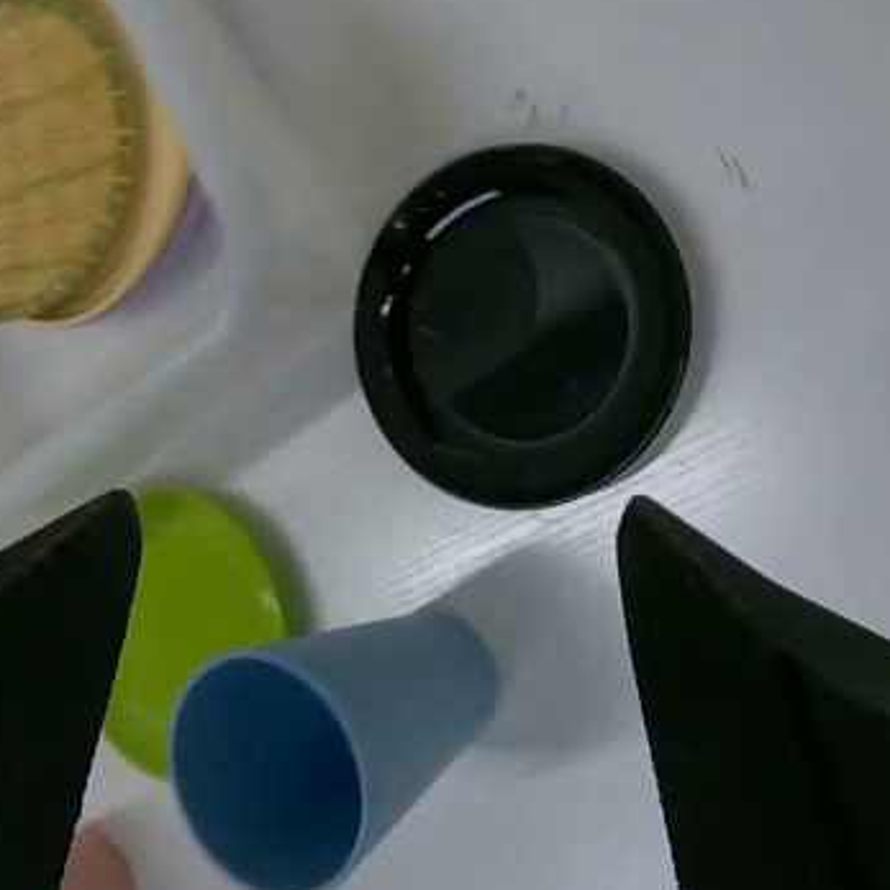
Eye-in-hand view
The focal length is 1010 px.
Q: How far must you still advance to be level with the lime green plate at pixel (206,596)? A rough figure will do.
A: 16 cm.
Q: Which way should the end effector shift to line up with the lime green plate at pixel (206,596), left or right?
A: For the lime green plate at pixel (206,596), it's left.
